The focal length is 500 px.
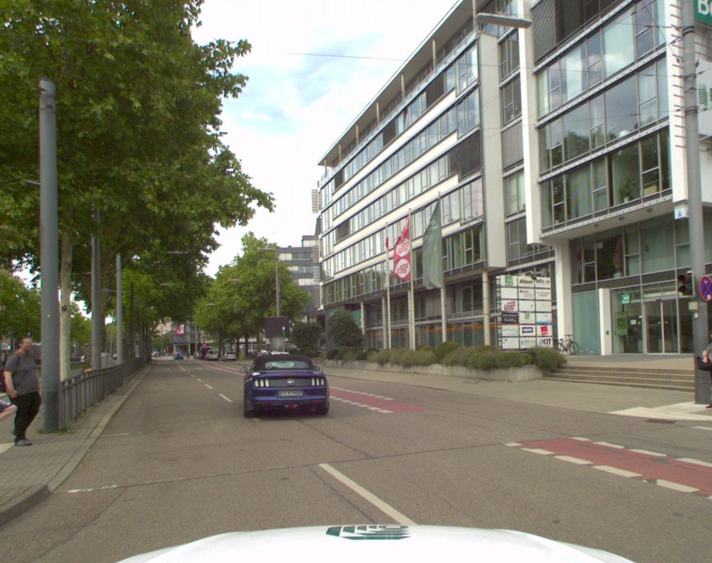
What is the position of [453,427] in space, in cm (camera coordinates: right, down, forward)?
(184, 272, 925)

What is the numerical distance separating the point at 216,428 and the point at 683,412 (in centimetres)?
1001

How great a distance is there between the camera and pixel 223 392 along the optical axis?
19.0m

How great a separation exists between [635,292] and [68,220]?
25.8 metres

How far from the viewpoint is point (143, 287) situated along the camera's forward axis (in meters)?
48.4

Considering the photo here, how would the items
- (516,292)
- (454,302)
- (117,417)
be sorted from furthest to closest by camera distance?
(454,302), (516,292), (117,417)

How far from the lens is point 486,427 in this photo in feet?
30.1

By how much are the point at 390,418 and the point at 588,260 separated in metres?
24.0

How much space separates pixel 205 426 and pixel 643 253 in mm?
23595

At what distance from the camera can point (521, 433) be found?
27.6ft

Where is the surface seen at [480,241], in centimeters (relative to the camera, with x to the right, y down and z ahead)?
(870, -268, 3557)

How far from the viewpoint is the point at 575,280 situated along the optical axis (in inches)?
1163

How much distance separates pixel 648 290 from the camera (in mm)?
25639

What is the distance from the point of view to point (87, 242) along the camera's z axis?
13281 mm

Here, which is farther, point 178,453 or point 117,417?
point 117,417

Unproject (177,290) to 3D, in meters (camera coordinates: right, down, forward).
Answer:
(-19.68, 1.11, 55.69)

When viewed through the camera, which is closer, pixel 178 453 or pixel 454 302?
pixel 178 453

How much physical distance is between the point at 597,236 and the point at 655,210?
14.3 ft

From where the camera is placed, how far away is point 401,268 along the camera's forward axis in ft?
99.1

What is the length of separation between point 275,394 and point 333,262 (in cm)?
5291

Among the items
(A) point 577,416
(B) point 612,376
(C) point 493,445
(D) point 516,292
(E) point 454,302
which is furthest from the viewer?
(E) point 454,302

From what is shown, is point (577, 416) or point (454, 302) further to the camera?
point (454, 302)

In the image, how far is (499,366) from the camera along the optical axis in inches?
771
